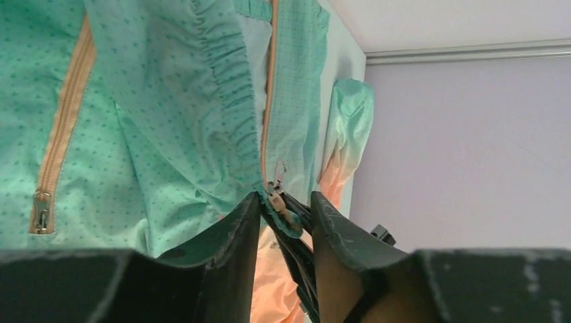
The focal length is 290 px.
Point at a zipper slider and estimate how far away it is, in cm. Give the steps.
Location: (42, 198)
Opposite edges: (42, 192), (42, 233)
Apparent span = 233 − 192 = 41 px
Real span ≈ 2.4 cm
Depth = focal length × real span / apparent span = 290 × 2.4 / 41 = 17.0 cm
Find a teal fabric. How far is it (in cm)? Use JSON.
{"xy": [304, 18], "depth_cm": 36.1}
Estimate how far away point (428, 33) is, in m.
0.64
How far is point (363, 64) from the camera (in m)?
0.75
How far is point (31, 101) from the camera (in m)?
0.15
